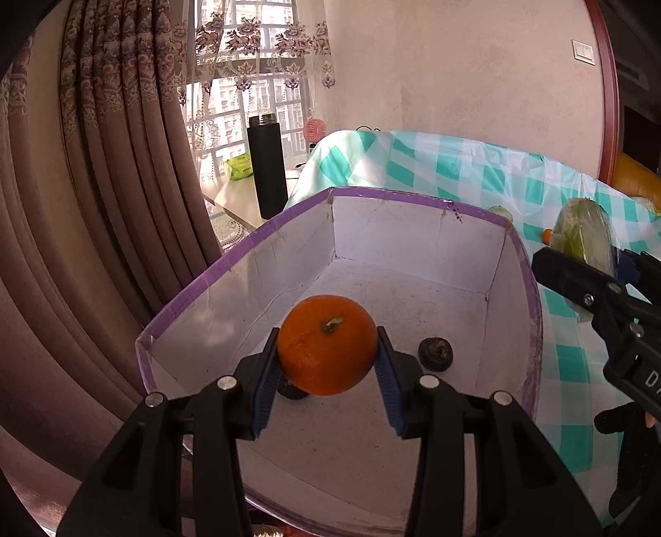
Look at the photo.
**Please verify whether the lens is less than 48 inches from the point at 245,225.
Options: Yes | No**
Yes

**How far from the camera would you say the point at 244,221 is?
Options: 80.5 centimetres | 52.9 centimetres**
52.9 centimetres

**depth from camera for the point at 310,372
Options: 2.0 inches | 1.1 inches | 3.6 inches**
3.6 inches

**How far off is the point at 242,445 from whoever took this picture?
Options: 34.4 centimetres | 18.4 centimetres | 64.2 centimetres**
18.4 centimetres

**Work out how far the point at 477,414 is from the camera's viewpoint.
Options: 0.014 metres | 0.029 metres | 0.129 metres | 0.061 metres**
0.061 metres

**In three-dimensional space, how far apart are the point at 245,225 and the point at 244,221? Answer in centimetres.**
1.0 centimetres.

